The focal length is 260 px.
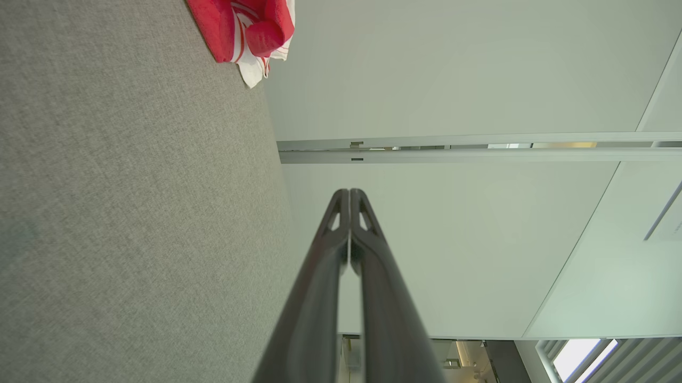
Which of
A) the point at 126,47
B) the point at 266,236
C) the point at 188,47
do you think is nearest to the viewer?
the point at 126,47

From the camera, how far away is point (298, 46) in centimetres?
61.4

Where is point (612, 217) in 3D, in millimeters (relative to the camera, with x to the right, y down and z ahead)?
(876, 111, 800)

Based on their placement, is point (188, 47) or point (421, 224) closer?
point (188, 47)

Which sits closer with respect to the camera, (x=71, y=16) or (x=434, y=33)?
(x=71, y=16)

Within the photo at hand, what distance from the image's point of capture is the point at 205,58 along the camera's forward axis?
0.776ft

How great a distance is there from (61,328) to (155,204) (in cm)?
8.4

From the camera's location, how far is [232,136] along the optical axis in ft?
0.927

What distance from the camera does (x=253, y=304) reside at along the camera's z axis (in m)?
0.319

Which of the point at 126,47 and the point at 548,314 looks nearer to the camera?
the point at 126,47

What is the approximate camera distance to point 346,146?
0.752 meters

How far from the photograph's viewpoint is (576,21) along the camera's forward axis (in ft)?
1.748

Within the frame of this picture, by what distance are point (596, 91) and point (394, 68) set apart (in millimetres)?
499

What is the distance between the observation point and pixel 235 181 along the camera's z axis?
0.932 feet

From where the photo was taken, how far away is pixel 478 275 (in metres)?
0.981

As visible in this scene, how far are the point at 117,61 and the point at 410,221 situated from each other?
0.835 metres

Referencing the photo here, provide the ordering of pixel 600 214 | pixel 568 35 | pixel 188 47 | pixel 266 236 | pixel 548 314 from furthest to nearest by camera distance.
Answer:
pixel 548 314 > pixel 600 214 > pixel 568 35 > pixel 266 236 > pixel 188 47

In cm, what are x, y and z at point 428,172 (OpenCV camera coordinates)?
(25.9, -3.3, 77.1)

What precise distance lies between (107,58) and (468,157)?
773 mm

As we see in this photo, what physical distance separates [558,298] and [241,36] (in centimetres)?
138.7

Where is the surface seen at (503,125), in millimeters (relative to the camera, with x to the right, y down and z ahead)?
(428, -152, 678)

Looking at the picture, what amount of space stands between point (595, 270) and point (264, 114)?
126.9 cm

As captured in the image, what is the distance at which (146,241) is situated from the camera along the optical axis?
0.569ft
